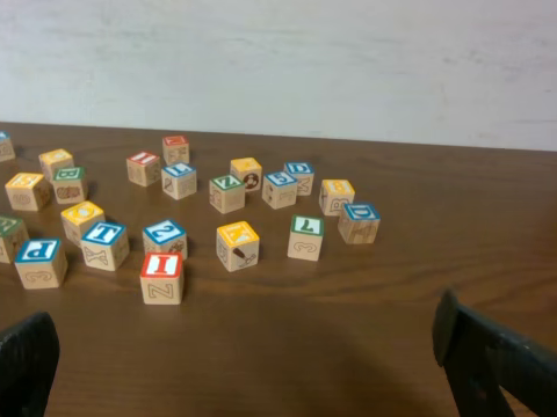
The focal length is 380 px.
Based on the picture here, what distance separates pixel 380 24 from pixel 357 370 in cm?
46.4

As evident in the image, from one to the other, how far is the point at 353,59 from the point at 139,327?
468 millimetres

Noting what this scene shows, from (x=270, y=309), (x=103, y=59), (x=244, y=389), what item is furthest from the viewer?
(x=103, y=59)

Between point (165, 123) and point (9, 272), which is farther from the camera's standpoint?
point (165, 123)

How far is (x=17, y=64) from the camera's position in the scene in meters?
0.525

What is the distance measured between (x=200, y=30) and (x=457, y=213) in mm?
414

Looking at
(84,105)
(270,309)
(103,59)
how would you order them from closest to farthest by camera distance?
(270,309)
(103,59)
(84,105)

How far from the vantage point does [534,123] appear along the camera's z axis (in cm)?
63.2

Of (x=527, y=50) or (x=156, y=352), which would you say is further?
(x=527, y=50)

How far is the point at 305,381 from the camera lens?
0.841ft

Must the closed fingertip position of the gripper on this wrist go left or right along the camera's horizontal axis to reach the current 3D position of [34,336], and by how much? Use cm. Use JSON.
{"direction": "left", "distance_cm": 4.5}

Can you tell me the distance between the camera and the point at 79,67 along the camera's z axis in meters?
0.534

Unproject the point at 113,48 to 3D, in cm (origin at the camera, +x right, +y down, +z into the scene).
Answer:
(-24.1, -23.5, 52.5)

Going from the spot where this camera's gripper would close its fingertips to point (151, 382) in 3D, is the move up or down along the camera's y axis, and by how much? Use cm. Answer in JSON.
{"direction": "down", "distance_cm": 8.2}

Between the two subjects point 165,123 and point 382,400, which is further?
point 165,123

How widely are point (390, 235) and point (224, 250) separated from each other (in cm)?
18.0

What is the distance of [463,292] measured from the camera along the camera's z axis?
0.345 m

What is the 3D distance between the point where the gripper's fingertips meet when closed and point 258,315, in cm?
21.2

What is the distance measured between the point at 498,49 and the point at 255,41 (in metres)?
0.348

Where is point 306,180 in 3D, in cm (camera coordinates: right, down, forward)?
(3.2, -3.3, 44.6)

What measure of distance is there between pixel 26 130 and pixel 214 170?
0.325m

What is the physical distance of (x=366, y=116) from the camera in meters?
0.606

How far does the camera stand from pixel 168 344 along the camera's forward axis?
26.8 centimetres

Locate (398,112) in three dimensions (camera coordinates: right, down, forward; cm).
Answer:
(18.5, -14.9, 60.6)

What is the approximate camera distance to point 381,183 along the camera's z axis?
50.2 centimetres

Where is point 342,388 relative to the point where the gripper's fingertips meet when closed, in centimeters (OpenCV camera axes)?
(5.2, 8.6, 16.1)

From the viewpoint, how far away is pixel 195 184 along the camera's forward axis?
43.7cm
